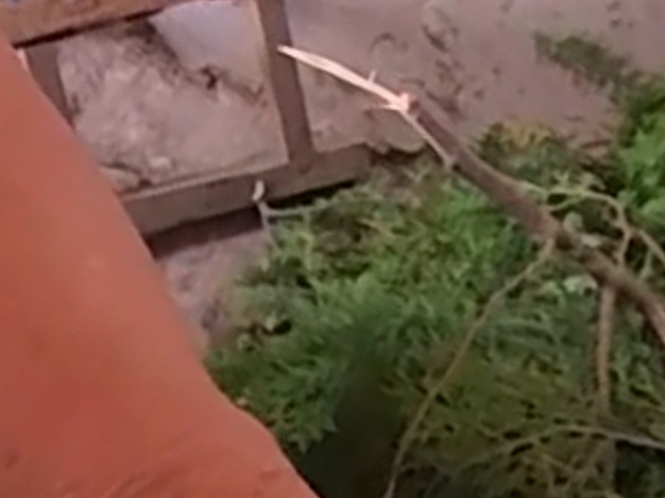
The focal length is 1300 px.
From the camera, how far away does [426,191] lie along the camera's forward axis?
89.3cm

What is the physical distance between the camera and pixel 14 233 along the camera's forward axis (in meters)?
0.269

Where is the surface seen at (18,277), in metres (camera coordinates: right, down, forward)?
(-0.065, 0.006, 0.266)

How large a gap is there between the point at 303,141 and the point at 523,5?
22.4 centimetres

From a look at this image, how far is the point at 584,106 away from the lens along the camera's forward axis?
0.937 m

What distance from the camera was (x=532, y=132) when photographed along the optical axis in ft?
2.954

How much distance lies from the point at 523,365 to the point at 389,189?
13.36 inches

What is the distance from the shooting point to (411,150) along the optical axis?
2.978 feet

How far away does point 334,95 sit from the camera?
36.63 inches

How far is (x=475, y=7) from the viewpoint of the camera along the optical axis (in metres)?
0.978

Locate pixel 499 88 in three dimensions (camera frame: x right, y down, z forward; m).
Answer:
(0.117, -0.114, 0.933)

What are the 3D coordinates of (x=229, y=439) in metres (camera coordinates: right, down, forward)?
(-0.020, 0.037, 0.255)

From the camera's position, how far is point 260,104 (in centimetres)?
92.4

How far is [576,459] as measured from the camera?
53.1cm
